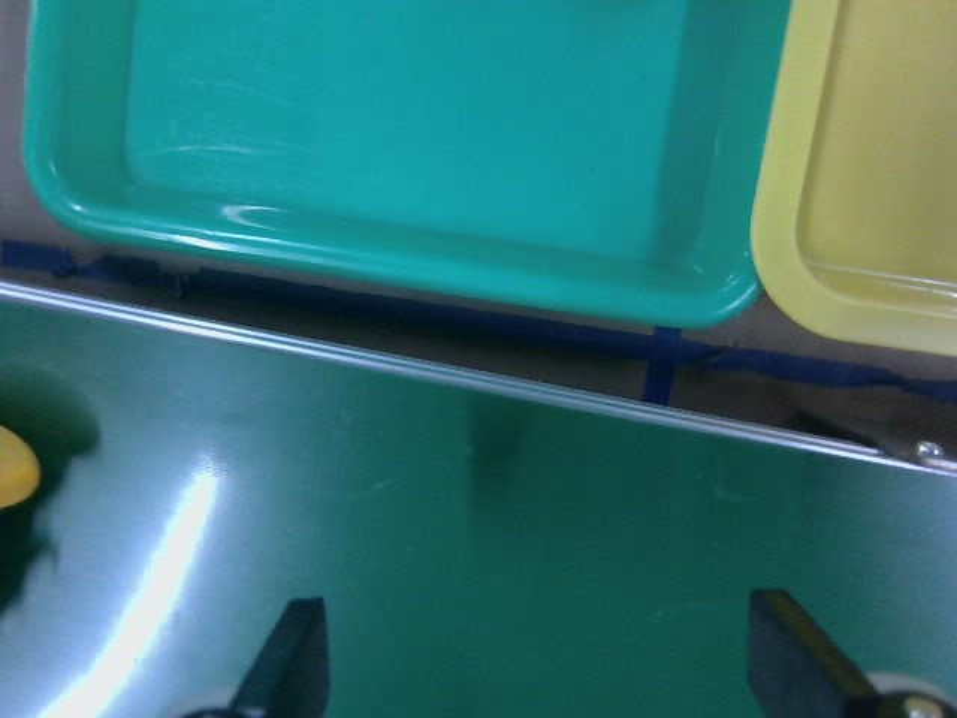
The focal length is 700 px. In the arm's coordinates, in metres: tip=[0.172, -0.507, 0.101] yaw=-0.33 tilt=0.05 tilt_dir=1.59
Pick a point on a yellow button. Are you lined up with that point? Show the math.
Yellow button: at (18, 462)
Where the gripper would land: (526, 555)
Offset right in the picture ≈ -0.137 m
Offset up in the picture ≈ 0.031 m
Picture right, in the arm's axes = (cos(yaw), sin(yaw)) = (cos(-0.33), sin(-0.33)) = (0.946, -0.324)
Picture up, in the arm's axes = (-sin(yaw), cos(yaw)) = (0.324, 0.946)
Move = offset right × picture right + offset up × picture up = -0.137 × (0.946, -0.324) + 0.031 × (0.324, 0.946) = (-0.120, 0.074) m
Target = tip + move = (0.172, -0.507) + (-0.120, 0.074) = (0.052, -0.433) m
Distance to move = √((-0.120)² + 0.074²) = 0.141 m
Lined up (within 0.02 m)? 0.141 ≥ 0.02, so no
